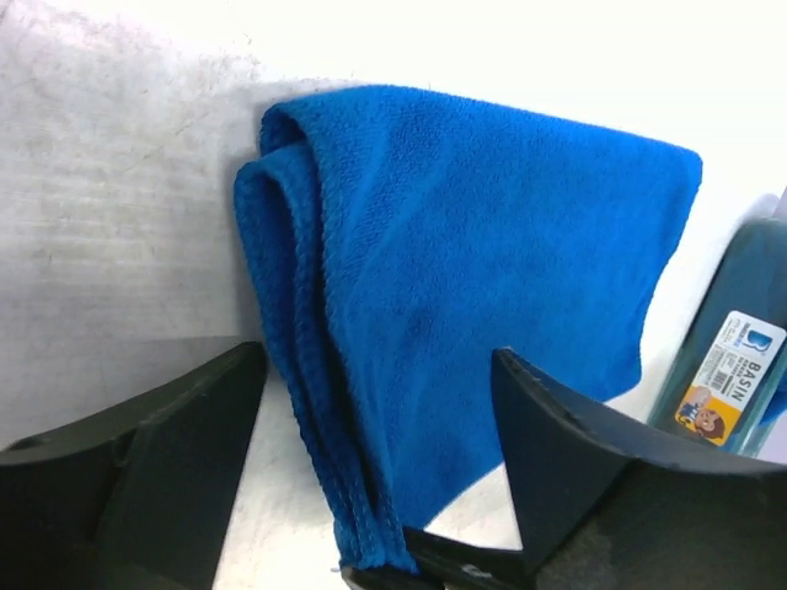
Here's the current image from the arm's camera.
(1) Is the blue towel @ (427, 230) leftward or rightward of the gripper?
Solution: right
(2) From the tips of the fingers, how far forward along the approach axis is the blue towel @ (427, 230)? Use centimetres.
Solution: 3.9
